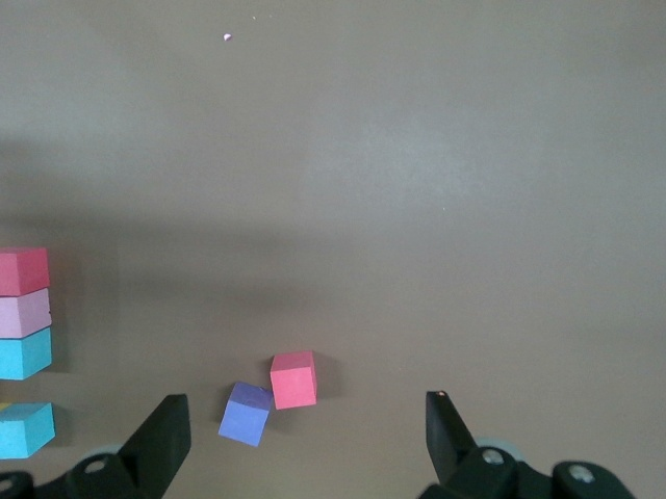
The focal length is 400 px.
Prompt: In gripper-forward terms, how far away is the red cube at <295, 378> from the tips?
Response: I'd say 0.394 meters.

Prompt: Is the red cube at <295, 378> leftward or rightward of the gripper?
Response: The answer is left.

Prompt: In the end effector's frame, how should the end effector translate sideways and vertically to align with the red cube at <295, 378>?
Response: It's 0.043 meters to the left and 0.169 meters down in the gripper's frame.

